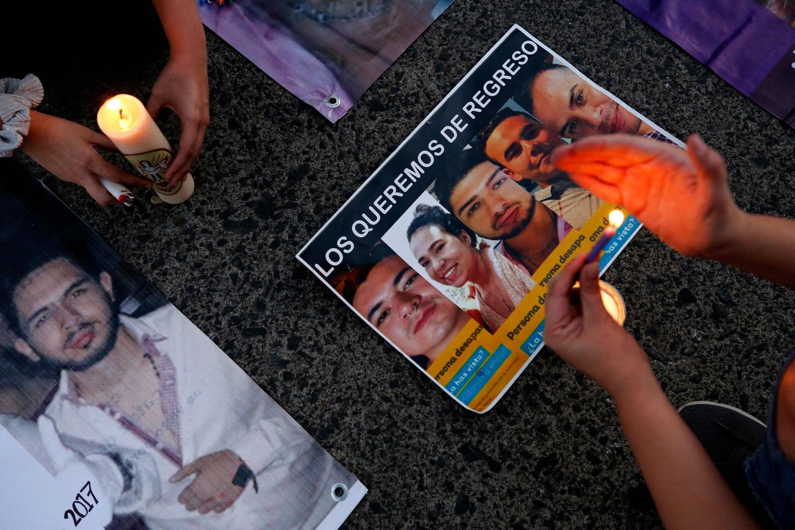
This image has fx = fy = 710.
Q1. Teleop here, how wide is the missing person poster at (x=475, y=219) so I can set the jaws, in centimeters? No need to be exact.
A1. 29 cm

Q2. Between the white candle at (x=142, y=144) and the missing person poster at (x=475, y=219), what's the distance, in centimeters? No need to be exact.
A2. 38 cm

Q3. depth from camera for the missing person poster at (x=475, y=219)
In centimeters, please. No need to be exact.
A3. 84 cm

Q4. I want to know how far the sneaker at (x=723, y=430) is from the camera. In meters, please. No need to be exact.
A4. 0.79 m

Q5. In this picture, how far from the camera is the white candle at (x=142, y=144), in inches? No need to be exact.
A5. 27 in

